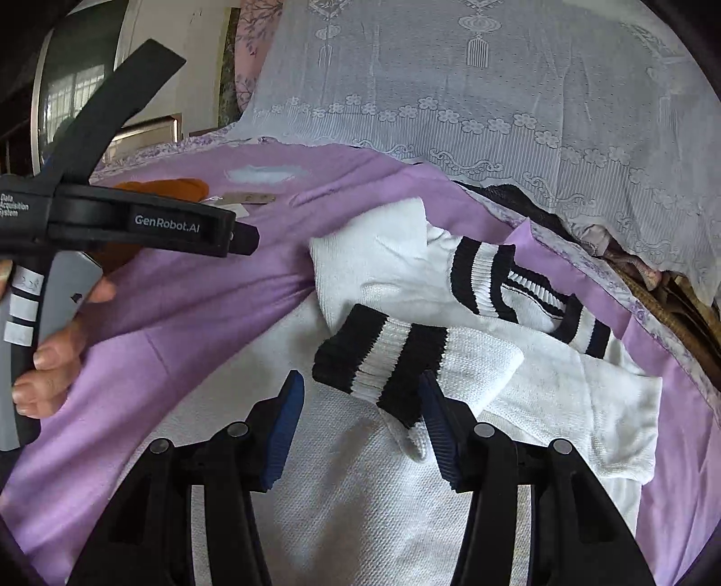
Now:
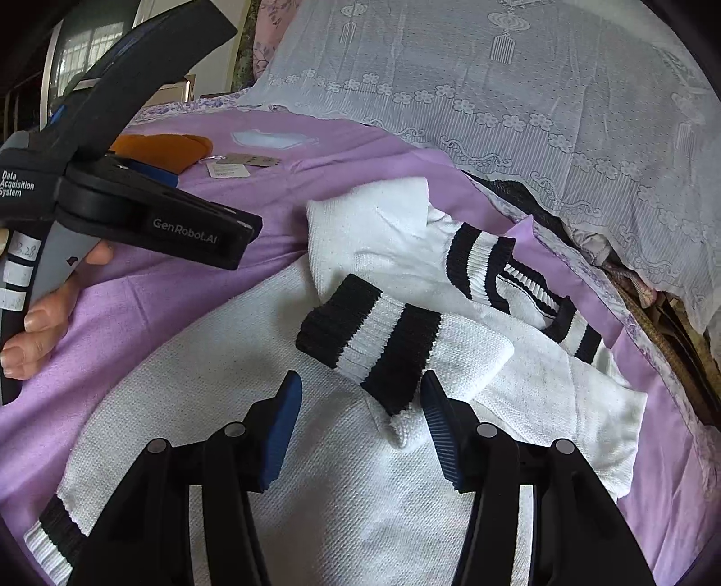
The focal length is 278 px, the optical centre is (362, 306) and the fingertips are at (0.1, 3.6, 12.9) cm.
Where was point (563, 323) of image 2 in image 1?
[571, 322]
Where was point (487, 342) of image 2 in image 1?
[494, 349]
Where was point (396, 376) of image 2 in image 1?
[408, 391]
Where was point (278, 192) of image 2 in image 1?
[280, 231]
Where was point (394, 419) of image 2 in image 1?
[411, 432]
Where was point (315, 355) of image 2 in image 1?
[331, 383]
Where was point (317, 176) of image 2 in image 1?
[315, 208]
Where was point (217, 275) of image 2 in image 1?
[231, 321]
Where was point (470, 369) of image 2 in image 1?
[480, 376]
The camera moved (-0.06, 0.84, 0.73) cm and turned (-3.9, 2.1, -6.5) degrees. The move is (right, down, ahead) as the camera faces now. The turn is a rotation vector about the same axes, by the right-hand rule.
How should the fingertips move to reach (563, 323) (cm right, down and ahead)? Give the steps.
Same point in image 1: (571, 322)
Lens distortion: too large to triangulate
Depth ≈ 25.9 cm
Right of the camera ≈ 23.2 cm
Down from the camera ≈ 2.0 cm
Offset = (right, down, depth) - fingertips = (23.2, 2.0, 25.9) - (0.1, 3.6, 12.9) = (23.1, -1.6, 13.0) cm
Between the fingers? no
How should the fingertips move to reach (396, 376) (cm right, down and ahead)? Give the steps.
Same point in image 1: (408, 391)
Lens distortion: small
With the camera's turn undone = (408, 391) rotated by (3.9, -2.1, 6.5) degrees = (388, 374)
Disparity in x = 388 - 396 = -8 px, too small to triangulate
Depth ≈ 13.1 cm
Right of the camera = (x - centre x) × depth / focal length = (396 - 362) × 13.1 / 278 = 1.6 cm
Down from the camera = (y - centre y) × depth / focal length = (376 - 306) × 13.1 / 278 = 3.3 cm
Offset = (right, down, depth) - fingertips = (1.6, 3.3, 13.1) - (0.1, 3.6, 12.9) = (1.5, -0.3, 0.2) cm
Between the fingers? yes
